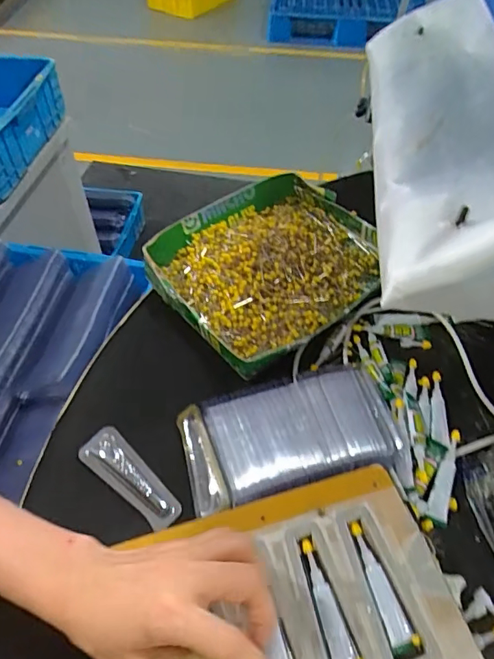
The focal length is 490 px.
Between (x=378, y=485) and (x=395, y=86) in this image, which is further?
(x=395, y=86)

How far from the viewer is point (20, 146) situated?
0.936m

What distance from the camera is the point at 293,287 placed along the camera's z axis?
0.528m

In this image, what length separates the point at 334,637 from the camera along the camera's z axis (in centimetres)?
32.3

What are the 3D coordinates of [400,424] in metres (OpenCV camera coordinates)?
(0.134, 0.083, 0.432)

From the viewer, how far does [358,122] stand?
1.097 meters

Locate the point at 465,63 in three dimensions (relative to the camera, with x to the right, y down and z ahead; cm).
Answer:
(21.1, -25.6, 47.5)

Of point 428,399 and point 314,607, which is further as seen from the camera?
point 428,399

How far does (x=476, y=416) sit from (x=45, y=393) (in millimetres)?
513

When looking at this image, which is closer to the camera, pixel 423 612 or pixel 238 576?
pixel 238 576

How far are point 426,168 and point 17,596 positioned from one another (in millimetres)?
408

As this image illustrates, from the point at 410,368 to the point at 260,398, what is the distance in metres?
0.155

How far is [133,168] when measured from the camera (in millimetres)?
1652

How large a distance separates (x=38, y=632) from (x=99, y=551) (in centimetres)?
11.3

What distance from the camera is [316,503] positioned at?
37.3cm

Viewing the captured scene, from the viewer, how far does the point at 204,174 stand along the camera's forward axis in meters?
1.685

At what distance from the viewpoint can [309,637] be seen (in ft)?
1.057

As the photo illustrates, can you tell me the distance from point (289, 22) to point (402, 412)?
164.7 cm

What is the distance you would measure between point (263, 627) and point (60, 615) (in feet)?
0.380

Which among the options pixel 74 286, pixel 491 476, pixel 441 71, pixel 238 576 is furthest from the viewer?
pixel 74 286

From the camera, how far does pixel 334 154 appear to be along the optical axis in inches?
50.43

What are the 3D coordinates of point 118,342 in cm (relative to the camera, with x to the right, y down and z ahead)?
(-14.7, 1.5, 56.5)

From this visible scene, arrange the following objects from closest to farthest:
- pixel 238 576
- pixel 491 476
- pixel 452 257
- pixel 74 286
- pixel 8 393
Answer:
pixel 238 576
pixel 452 257
pixel 491 476
pixel 8 393
pixel 74 286
